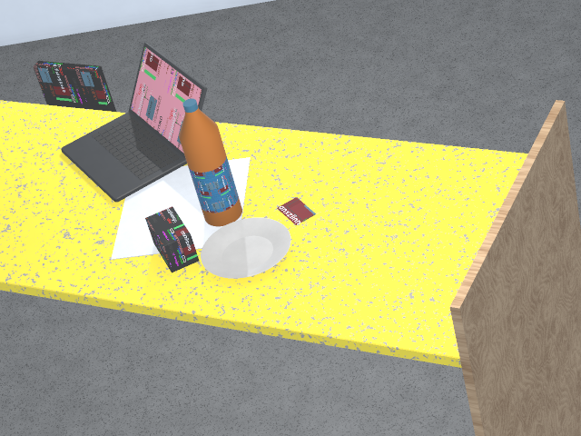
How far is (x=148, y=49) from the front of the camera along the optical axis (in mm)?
3846

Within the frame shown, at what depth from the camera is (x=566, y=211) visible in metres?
3.45

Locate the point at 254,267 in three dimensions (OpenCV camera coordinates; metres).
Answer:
(-0.077, 0.106, 3.355)

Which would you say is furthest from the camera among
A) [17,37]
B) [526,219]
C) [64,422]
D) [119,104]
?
[17,37]

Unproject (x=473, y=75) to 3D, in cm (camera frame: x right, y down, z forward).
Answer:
(60.8, -47.2, 517.8)

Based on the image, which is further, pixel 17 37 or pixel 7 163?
pixel 17 37

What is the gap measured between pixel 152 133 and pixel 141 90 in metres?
0.13

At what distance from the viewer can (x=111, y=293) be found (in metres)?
3.40

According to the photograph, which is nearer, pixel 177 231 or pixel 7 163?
pixel 177 231

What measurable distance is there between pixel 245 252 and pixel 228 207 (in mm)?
130

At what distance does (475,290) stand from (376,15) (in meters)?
2.76

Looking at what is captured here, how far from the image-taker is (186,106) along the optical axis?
10.934 ft

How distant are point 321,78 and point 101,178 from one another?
1.77 metres

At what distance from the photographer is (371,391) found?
4.14m

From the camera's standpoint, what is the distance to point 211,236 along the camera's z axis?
3.44 metres

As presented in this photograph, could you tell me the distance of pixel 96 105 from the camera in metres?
5.28

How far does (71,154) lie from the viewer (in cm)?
382.9
